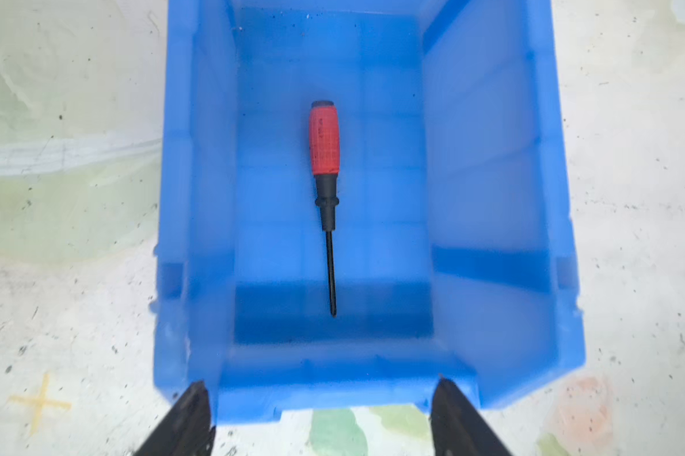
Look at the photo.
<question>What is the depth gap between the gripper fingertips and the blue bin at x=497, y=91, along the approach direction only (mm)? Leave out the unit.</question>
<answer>115</answer>
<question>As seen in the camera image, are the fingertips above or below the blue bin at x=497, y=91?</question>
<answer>below</answer>
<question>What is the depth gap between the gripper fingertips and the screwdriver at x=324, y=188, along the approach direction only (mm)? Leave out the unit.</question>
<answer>149</answer>
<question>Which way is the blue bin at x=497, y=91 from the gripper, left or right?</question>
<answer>right</answer>
